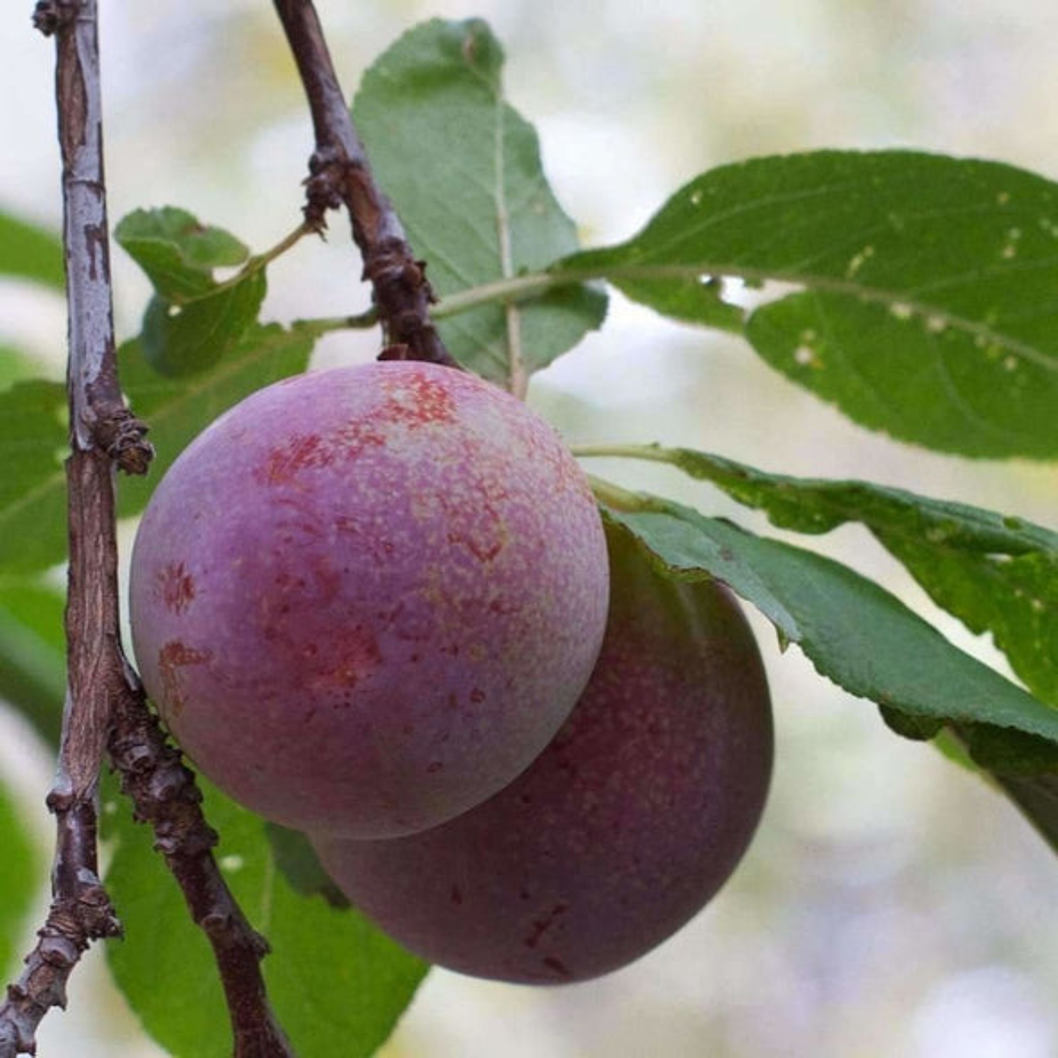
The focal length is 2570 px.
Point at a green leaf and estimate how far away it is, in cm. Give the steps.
Pixel: (472, 192)
Edges: (411, 31), (540, 364)
Span in the image = √((540 − 411)² + (364 − 31)²) = 357 px
Actual span ≈ 4.6 cm
Depth = focal length × actual span ÷ span in the image = 2570 × 4.6 ÷ 357 = 33.1 cm
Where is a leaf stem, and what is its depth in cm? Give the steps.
Pixel: (264, 259)
Edges: (210, 296), (309, 226)
Span in the image = √((309 − 210)² + (296 − 226)²) = 121 px
Actual span ≈ 1.3 cm
Depth = focal length × actual span ÷ span in the image = 2570 × 1.3 ÷ 121 = 27.6 cm
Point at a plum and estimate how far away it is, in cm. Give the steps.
Pixel: (370, 596)
Edges: (187, 754), (556, 434)
Span in the image = √((556 − 187)² + (754 − 434)²) = 488 px
Actual span ≈ 4.4 cm
Depth = focal length × actual span ÷ span in the image = 2570 × 4.4 ÷ 488 = 23.2 cm
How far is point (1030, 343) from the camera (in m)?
0.315
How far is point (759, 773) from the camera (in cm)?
27.1
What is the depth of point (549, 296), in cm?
31.2
